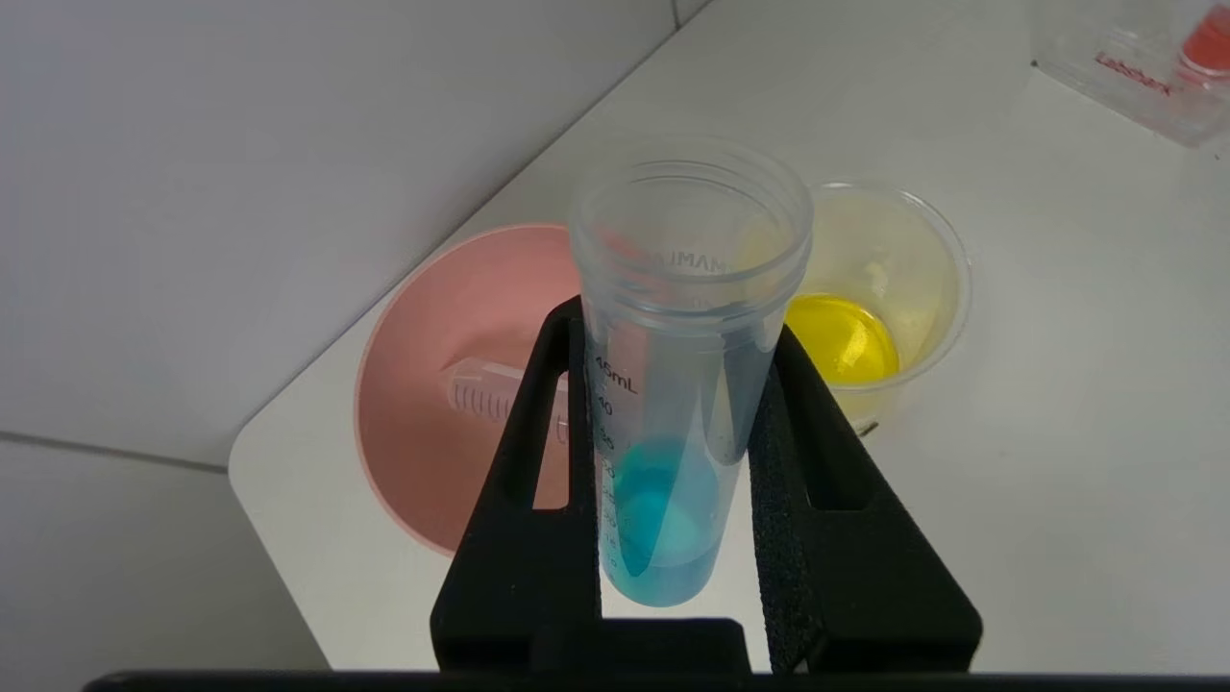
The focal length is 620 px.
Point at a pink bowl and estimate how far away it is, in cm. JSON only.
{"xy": [467, 310], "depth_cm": 31.8}
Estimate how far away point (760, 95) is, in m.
0.369
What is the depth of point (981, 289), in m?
0.308
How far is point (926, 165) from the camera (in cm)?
33.3
